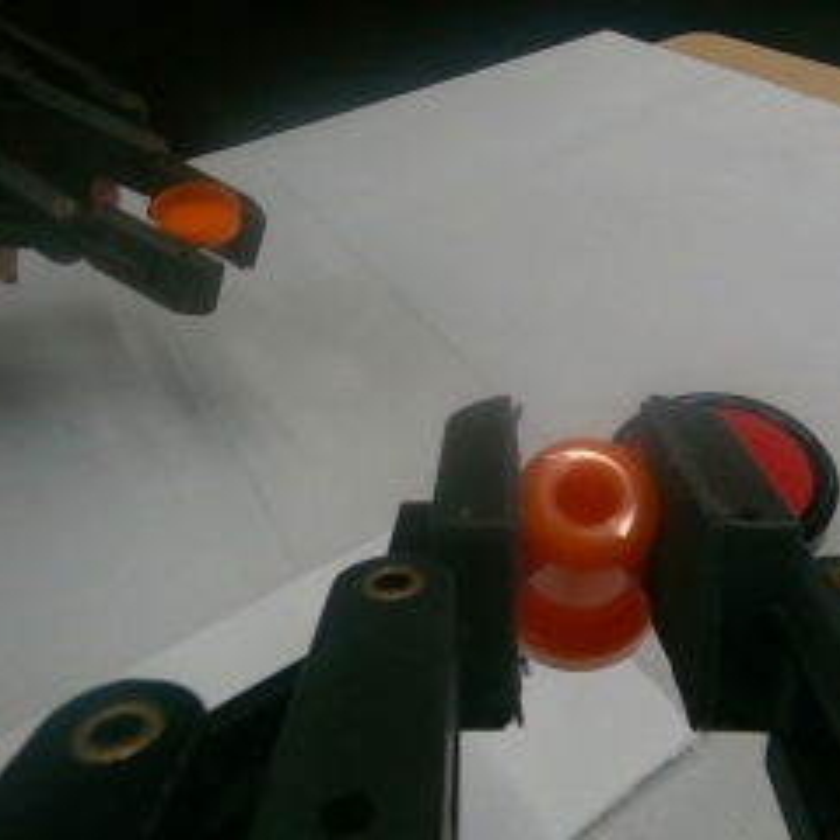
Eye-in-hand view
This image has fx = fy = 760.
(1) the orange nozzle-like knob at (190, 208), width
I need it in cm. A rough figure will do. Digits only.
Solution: 3
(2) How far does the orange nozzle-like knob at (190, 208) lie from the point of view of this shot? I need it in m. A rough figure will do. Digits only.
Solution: 0.24
